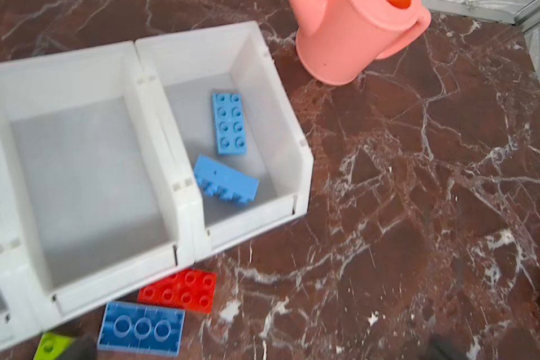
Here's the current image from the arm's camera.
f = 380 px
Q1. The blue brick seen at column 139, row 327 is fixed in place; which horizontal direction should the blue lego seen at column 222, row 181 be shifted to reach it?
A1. left

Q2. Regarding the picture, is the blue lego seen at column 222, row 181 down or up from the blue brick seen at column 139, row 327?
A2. up

